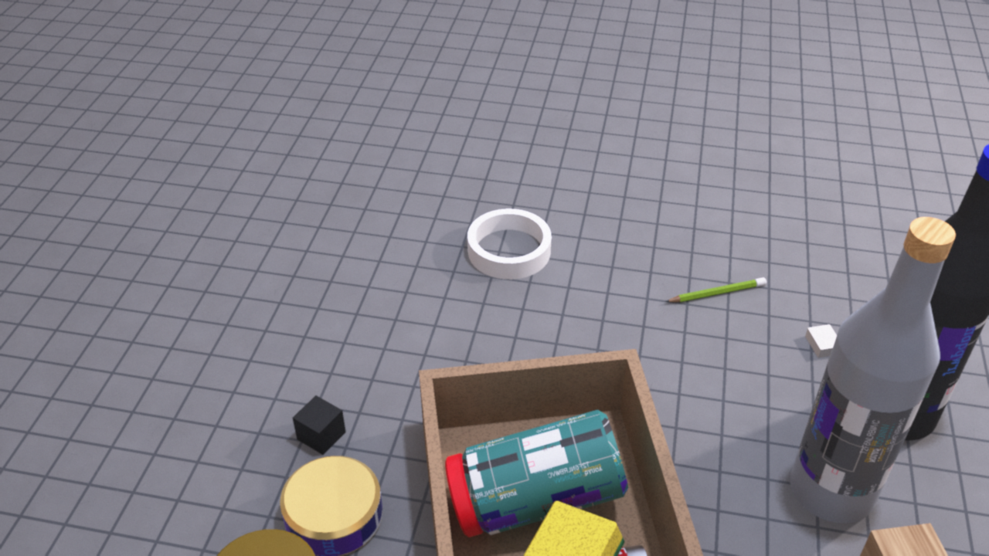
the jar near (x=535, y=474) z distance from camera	81.2 centimeters
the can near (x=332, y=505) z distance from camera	84.7 centimeters
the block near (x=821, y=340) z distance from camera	101.9 centimeters
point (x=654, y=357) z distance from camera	101.8 centimeters
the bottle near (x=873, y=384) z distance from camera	75.8 centimeters
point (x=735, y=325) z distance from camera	105.2 centimeters
